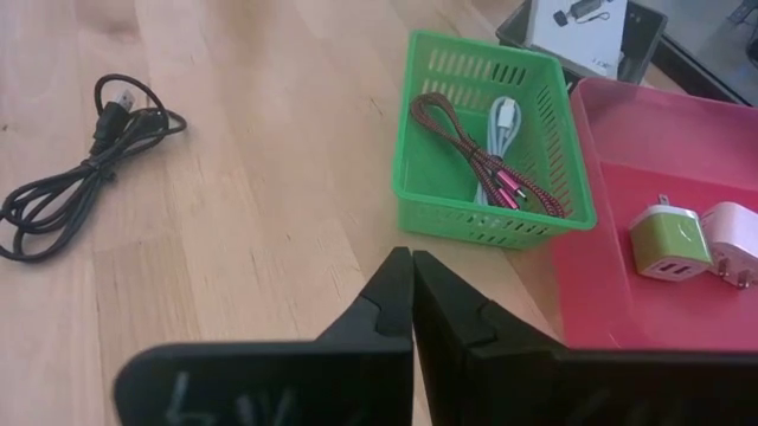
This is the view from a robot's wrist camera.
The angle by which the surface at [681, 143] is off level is 83°.
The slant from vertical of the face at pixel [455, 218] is 11°.
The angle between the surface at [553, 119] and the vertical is 13°.
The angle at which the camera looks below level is 56°.
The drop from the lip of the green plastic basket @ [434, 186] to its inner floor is 2 inches.
